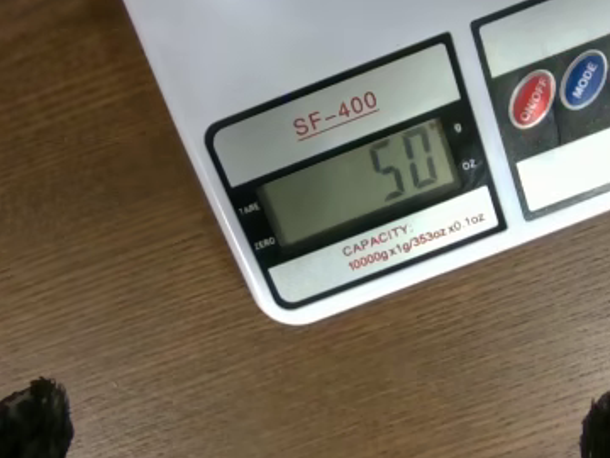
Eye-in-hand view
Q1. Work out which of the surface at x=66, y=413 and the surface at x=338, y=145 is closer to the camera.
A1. the surface at x=66, y=413

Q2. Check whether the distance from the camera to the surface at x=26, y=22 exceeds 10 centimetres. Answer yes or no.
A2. yes

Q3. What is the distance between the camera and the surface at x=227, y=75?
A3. about 14.2 centimetres

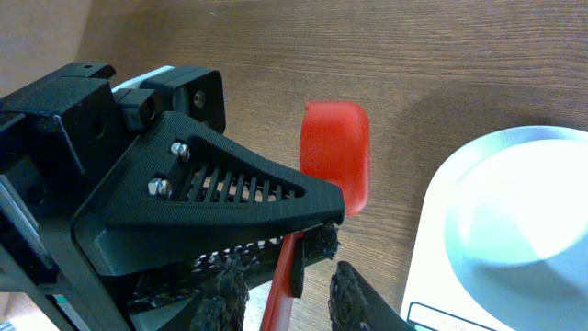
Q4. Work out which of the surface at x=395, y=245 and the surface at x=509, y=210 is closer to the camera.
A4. the surface at x=509, y=210

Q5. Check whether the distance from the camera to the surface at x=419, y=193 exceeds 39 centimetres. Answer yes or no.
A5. no

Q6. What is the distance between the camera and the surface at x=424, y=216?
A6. about 26.0 centimetres

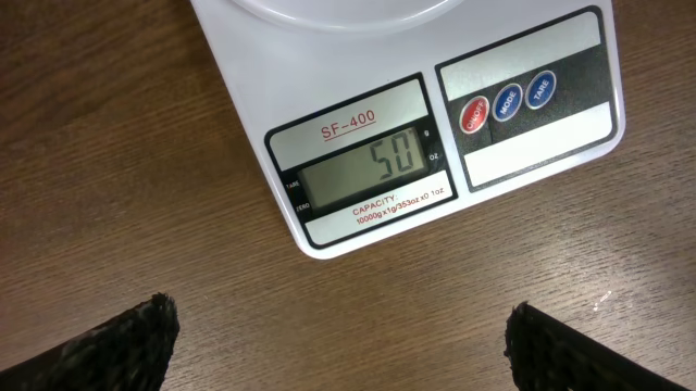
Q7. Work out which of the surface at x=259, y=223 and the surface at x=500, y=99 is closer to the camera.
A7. the surface at x=500, y=99

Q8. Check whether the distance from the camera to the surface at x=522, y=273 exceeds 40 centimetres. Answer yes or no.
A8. no

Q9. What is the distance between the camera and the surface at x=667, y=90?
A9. about 16.6 centimetres

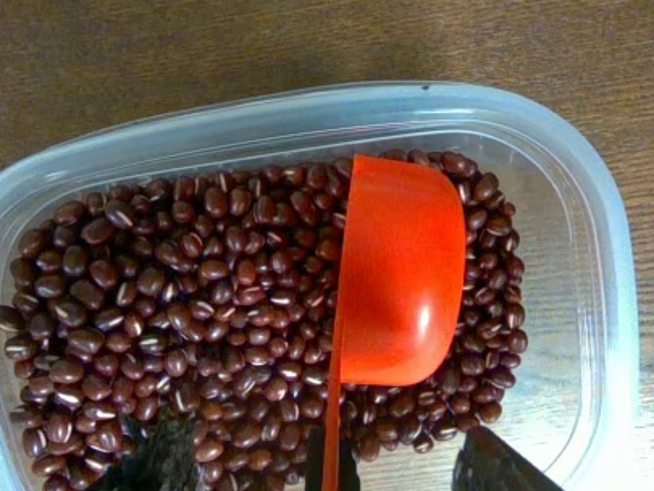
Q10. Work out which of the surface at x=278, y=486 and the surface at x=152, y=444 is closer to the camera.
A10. the surface at x=152, y=444

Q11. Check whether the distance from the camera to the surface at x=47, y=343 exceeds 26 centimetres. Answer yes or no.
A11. no

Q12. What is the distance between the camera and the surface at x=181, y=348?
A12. about 13.7 centimetres

